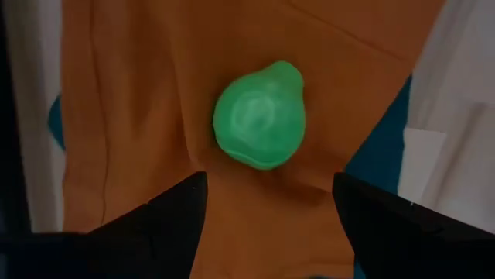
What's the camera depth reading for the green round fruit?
12.0cm
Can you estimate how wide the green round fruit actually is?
4.9cm
